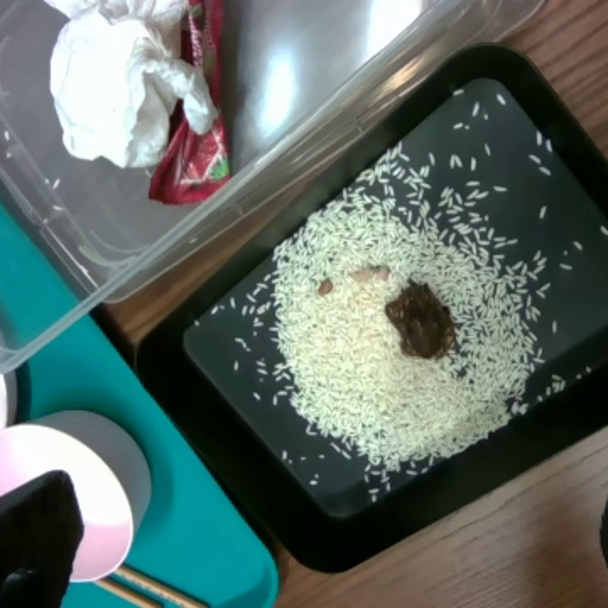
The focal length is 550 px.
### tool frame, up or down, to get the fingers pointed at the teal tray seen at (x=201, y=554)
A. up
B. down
B. down

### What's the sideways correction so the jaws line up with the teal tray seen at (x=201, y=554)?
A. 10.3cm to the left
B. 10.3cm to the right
A. 10.3cm to the left

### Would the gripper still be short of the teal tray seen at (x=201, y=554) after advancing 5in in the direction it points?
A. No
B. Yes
B. Yes

